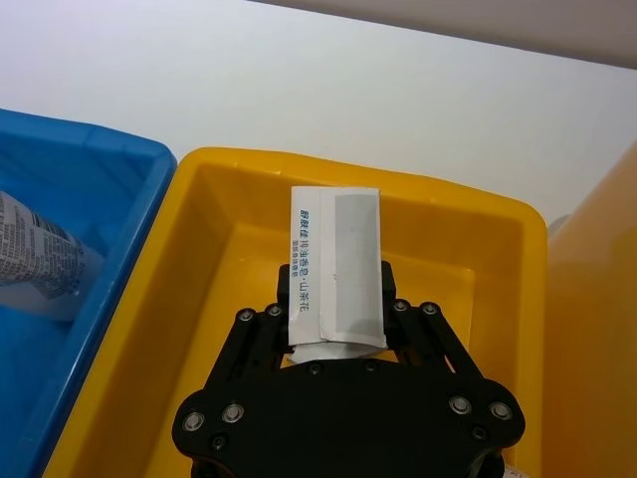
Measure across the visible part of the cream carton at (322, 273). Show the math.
Physical size: about 3.5 cm
Edges: (288, 275), (381, 270)
Size in pixels = sqrt((381 - 288)^2 + (275 - 270)^2) = 93 px
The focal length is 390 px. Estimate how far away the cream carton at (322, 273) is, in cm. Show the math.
Depth = focal length * physical size / size in pixels = 390 * 3.5 / 93 = 14.7 cm
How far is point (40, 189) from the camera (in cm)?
26.8
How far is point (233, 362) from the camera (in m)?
0.136
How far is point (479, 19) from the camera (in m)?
0.338
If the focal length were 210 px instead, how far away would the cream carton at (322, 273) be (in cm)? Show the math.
Depth = focal length * physical size / size in pixels = 210 * 3.5 / 93 = 7.9 cm
